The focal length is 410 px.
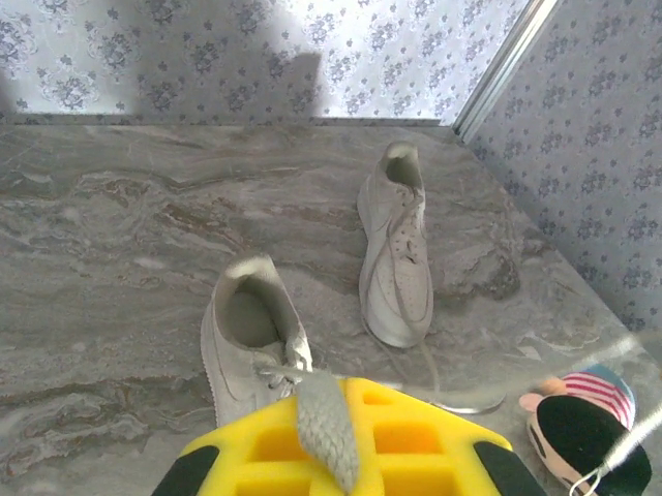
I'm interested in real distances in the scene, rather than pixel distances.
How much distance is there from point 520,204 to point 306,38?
560 millimetres

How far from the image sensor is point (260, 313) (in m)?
0.399

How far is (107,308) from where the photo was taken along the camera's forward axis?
410mm

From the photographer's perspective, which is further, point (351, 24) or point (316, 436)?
point (351, 24)

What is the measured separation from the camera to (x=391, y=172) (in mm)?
573

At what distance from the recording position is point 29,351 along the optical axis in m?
0.362

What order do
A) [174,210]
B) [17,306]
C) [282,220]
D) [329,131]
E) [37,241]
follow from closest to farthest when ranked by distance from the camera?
1. [17,306]
2. [37,241]
3. [174,210]
4. [282,220]
5. [329,131]

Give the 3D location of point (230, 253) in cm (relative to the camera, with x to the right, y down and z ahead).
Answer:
(-13.1, 0.6, 50.1)

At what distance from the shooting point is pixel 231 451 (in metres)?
0.062

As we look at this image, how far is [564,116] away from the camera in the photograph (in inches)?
30.40

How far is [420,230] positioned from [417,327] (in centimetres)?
13.3

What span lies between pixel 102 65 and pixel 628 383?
0.855 meters

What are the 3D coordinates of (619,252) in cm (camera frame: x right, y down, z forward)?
(51.0, 0.7, 72.3)

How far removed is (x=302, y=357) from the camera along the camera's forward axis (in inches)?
12.81

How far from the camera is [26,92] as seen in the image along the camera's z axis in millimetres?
521

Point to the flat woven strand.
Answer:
(328, 419)

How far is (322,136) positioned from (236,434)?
70.1 centimetres

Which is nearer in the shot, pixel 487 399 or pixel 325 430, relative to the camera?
pixel 325 430
